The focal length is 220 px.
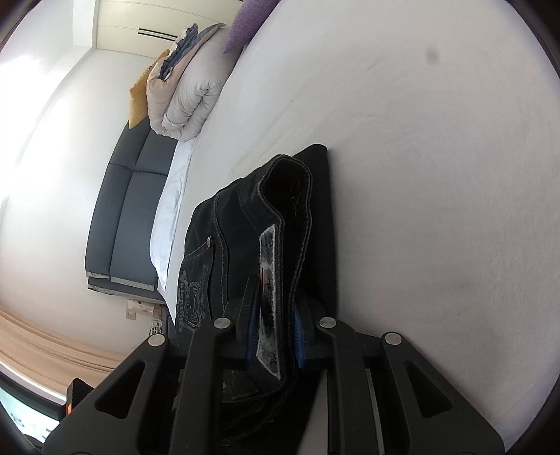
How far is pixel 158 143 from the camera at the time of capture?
1.40 meters

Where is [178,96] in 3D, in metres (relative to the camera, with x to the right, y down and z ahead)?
(-0.454, -0.593, 0.783)

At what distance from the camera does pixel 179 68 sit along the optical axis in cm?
70.0

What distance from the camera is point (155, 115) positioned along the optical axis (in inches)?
35.52

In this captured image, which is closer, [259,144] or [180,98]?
[259,144]

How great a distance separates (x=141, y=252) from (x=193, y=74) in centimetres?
111.8

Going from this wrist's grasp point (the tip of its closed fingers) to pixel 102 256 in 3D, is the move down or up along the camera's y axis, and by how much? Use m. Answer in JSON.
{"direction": "down", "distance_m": 0.165}

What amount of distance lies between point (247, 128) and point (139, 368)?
0.33 m

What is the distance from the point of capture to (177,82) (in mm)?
739

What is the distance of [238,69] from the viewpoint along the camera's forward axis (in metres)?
0.58

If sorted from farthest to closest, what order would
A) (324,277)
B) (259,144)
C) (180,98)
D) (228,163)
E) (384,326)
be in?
1. (180,98)
2. (228,163)
3. (259,144)
4. (324,277)
5. (384,326)

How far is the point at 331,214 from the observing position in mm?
129

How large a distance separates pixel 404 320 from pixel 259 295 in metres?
0.07

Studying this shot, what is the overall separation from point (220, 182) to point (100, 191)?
1418mm

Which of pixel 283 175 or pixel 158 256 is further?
pixel 158 256

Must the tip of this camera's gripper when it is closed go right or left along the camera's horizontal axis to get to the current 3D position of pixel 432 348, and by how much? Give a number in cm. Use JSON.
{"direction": "right", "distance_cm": 5.9}

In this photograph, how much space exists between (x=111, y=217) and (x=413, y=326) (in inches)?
64.51

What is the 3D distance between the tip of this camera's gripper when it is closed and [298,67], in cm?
23.1

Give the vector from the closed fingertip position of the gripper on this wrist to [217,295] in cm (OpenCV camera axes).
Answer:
(-5.4, 2.4, 5.1)

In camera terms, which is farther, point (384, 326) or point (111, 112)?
point (111, 112)

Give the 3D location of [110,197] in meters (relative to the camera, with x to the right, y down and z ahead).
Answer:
(-1.188, -0.207, 1.188)

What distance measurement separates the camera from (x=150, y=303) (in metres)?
1.29

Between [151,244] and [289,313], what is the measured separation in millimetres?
1293

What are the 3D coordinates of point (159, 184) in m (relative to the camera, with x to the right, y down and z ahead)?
(-0.852, -0.305, 1.369)

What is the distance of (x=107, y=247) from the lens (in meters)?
1.13

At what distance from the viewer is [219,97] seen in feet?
2.43

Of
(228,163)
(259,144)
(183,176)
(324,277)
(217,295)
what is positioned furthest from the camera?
(183,176)
